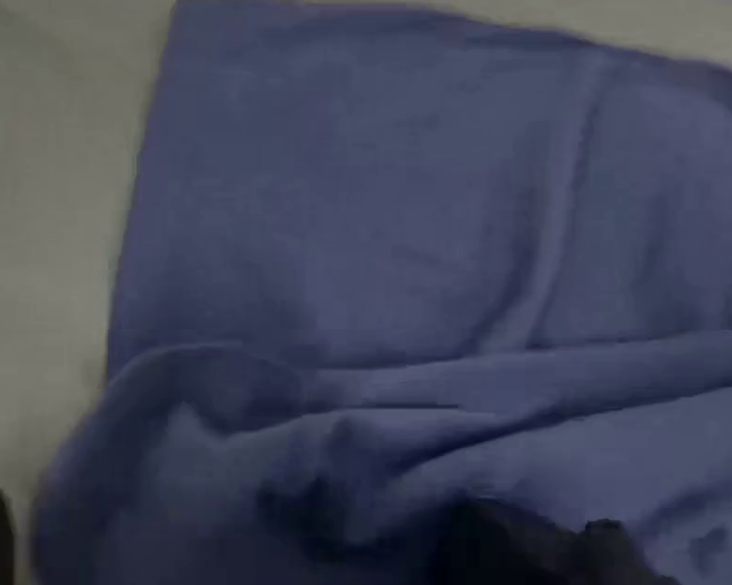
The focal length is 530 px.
Q: Are the camera and the surface at [123, 149] separated by more than 0.23 meters?
a) Yes
b) No
A: b
Q: What's the distance to the surface at [696, 257] from the camera position?
a) 0.824 meters
b) 0.211 meters
c) 0.417 meters
A: b
Q: Is the distance from the camera to the surface at [116, 172] smaller than the distance from the camera to the surface at [43, 281]?
a) Yes
b) No
A: b
Q: Depth estimate for the surface at [146, 270], please.
a) 0.150 meters
b) 0.302 meters
A: a
Q: camera distance: the surface at [168, 198] less than the surface at [24, 306]?
a) Yes
b) No
A: b
Q: Using depth, how far is the surface at [24, 306] from the surface at [43, 281], in m?
A: 0.010 meters
